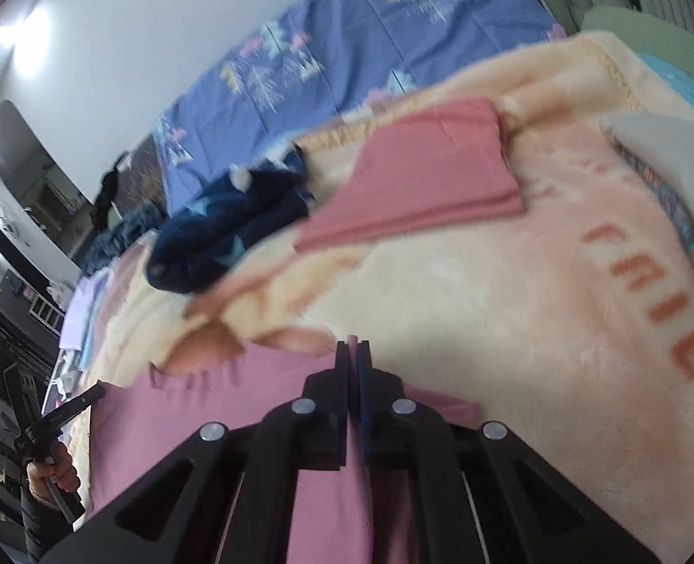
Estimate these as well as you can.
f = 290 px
Prompt: For the log: distance between the spot at (383, 204) and the spot at (272, 92)? [centimeters] No need to be exact. Reply in plain English.
Response: I get 80 centimeters.

Prompt: Looking at this photo, what's the depth of the spot at (349, 107)? [centimeters] No need to be exact. Reply in plain English.
Response: It's 74 centimeters away.

Prompt: Camera-to-spot at (272, 92) range? [centimeters] No need to be exact. Reply in plain English.
Response: Somewhere near 76 centimeters.

Prompt: Give the 3D distance separating the spot at (319, 429) and the spot at (349, 107). [centimeters] No need to be exact. Reply in plain English.
Response: The distance is about 86 centimeters.

